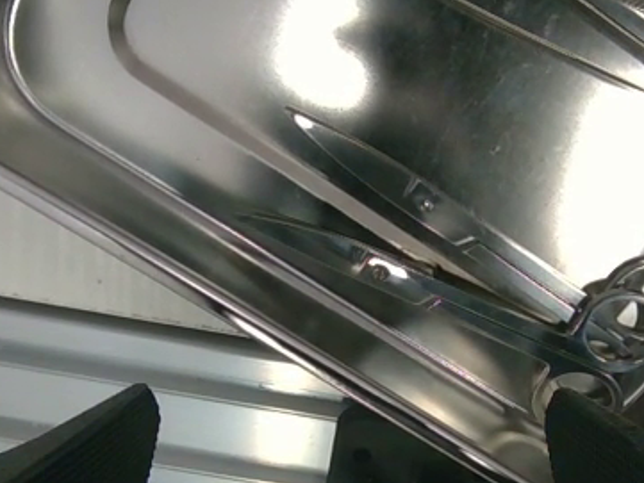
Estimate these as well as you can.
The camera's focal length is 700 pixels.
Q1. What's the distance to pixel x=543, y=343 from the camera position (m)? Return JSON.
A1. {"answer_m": 0.216}

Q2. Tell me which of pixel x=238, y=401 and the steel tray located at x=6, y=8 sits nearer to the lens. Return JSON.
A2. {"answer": "steel tray located at x=6, y=8"}

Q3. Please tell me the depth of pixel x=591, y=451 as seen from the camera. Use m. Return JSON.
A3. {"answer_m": 0.117}

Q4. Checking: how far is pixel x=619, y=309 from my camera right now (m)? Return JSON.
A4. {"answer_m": 0.211}

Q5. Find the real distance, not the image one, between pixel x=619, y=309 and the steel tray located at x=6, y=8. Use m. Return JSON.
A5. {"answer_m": 0.197}

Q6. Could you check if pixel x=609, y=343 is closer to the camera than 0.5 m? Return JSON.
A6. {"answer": true}

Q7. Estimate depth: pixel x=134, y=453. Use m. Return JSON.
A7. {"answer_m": 0.133}

